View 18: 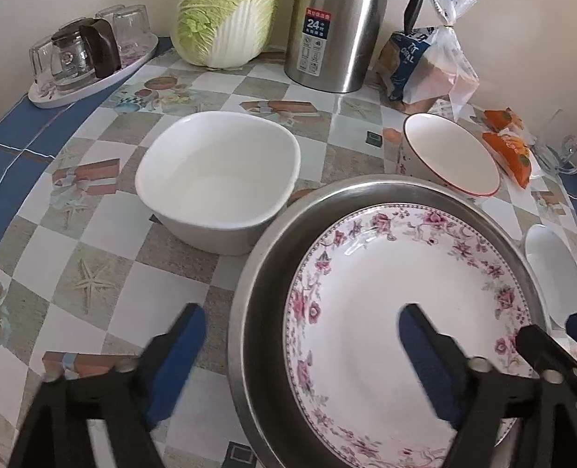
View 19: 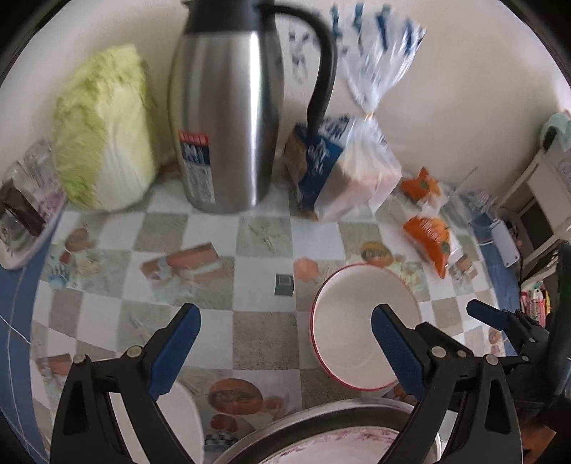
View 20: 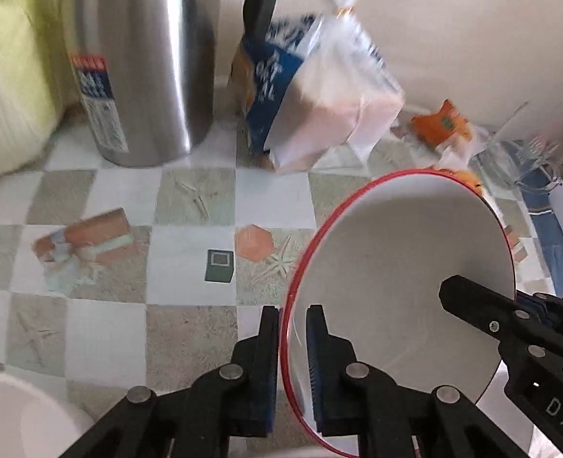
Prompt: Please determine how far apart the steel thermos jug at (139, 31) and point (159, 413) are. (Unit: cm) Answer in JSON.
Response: {"estimate_cm": 20.3}

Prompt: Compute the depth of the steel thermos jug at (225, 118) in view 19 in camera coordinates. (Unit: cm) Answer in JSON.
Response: {"estimate_cm": 17.1}

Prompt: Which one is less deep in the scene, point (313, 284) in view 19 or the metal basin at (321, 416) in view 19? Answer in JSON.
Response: {"estimate": "metal basin at (321, 416) in view 19"}

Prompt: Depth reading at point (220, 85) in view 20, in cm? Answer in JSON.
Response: {"estimate_cm": 31.4}

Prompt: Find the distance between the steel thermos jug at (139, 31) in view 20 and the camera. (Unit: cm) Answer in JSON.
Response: {"estimate_cm": 14.5}

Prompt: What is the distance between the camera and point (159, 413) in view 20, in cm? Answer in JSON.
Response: {"estimate_cm": 6.3}

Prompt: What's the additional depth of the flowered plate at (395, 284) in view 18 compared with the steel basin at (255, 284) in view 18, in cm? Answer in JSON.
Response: {"estimate_cm": 4.0}

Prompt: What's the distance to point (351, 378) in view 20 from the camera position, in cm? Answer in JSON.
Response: {"estimate_cm": 7.2}

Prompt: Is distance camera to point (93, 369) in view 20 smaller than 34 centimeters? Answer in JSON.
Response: {"estimate": true}

